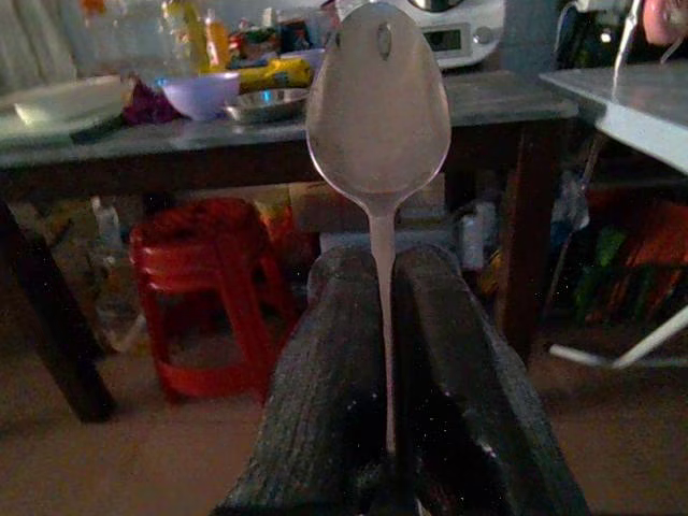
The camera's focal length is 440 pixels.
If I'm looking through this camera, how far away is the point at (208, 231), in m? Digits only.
0.937
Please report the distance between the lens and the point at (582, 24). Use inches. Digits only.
38.3
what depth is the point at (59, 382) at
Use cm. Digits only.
103.5
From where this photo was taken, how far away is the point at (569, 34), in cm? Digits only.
103.3
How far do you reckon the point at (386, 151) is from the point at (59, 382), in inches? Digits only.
47.3
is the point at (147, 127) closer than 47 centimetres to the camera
no
